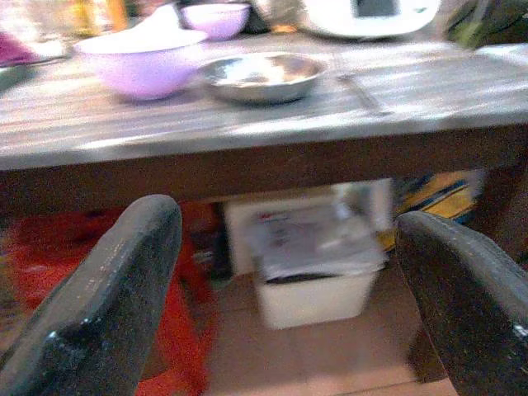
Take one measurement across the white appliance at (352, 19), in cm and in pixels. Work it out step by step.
True size ≈ 27.5 cm
Endpoints: (299, 19), (432, 19)
Apparent size = 432 - 299 = 133 px
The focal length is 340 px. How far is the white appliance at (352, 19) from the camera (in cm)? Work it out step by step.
Distance = focal length * true size / apparent size = 340 * 27.5 / 133 = 70.3 cm
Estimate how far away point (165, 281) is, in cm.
8.8
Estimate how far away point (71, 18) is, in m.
0.696
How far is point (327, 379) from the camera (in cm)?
85.3
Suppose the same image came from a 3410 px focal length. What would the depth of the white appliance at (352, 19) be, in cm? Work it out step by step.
Distance = focal length * true size / apparent size = 3410 * 27.5 / 133 = 705.1 cm
